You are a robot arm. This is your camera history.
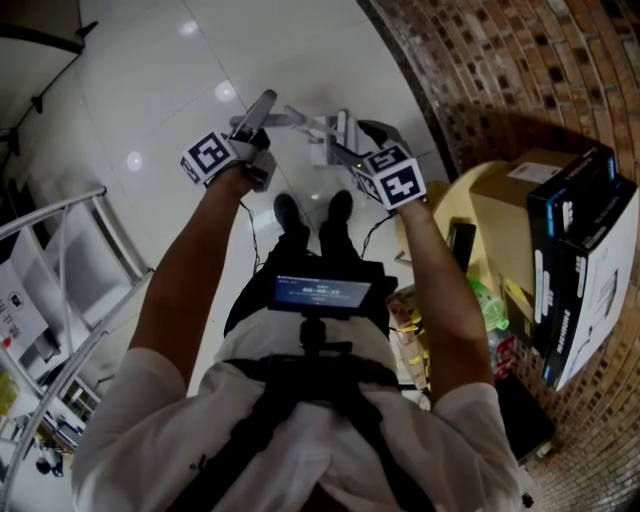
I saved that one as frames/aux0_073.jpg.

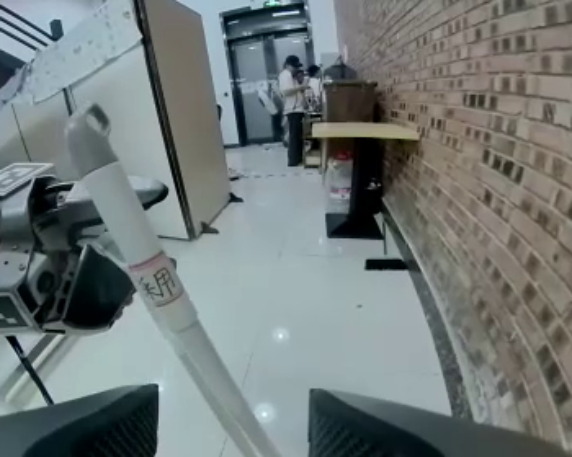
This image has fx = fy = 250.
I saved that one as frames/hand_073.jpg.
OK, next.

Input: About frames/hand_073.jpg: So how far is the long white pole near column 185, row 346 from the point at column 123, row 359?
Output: 1.05 metres
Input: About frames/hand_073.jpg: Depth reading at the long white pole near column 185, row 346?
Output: 0.13 metres
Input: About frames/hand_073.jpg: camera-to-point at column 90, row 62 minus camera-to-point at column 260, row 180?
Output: -1.86 metres
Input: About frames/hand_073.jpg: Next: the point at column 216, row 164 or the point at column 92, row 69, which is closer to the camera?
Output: The point at column 92, row 69
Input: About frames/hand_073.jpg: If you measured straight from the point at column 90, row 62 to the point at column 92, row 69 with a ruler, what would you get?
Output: 0.05 metres
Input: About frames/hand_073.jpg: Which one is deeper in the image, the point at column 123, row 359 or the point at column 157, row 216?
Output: The point at column 157, row 216
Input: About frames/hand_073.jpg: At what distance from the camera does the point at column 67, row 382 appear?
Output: 0.67 metres
